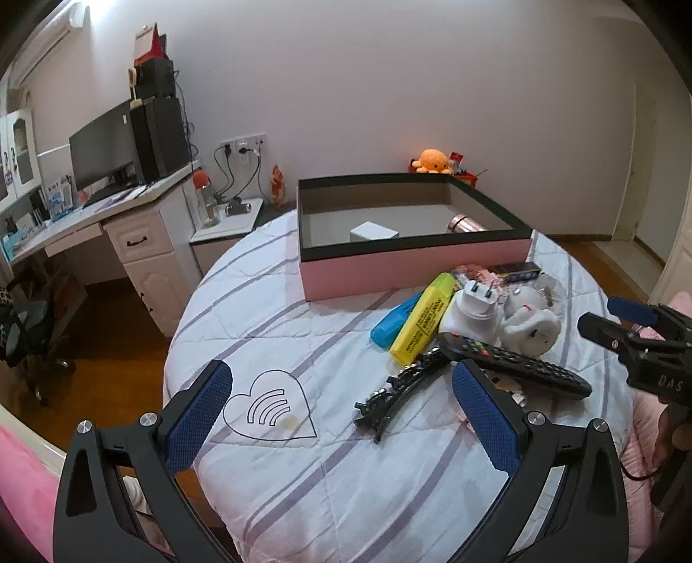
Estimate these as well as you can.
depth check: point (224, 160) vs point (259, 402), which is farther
Point (224, 160)
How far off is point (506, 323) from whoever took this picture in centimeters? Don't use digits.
Nineteen centimetres
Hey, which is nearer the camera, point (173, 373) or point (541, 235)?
Point (173, 373)
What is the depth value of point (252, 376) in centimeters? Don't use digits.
Nineteen centimetres
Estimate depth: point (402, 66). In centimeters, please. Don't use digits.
Ninety-eight centimetres
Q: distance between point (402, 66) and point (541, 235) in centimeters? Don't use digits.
One hundred eighteen centimetres
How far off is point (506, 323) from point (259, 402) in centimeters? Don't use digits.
Twenty-one centimetres
